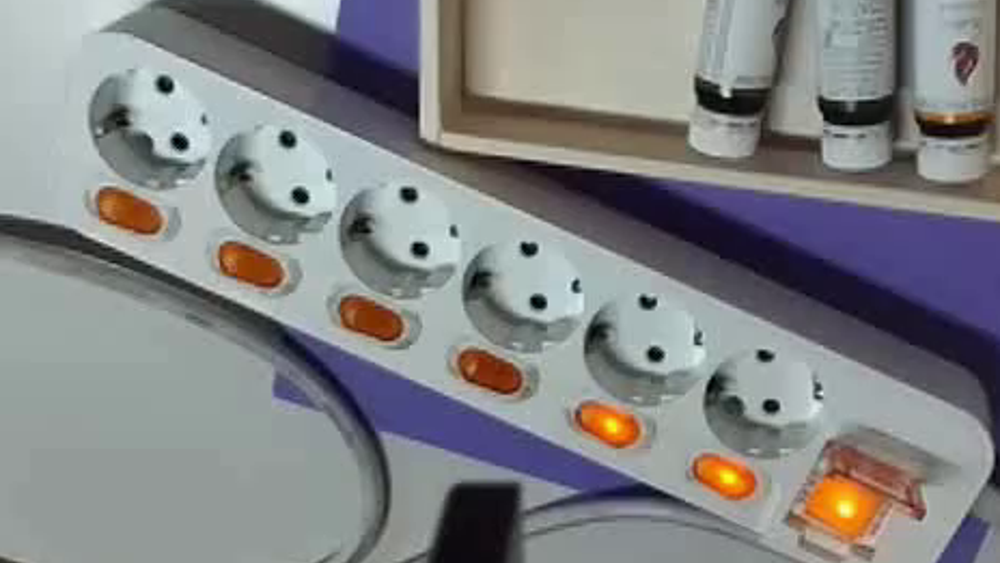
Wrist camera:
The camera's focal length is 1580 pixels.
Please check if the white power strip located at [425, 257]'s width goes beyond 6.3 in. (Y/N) N
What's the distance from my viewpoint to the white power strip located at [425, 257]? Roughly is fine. Around 0.51 m.
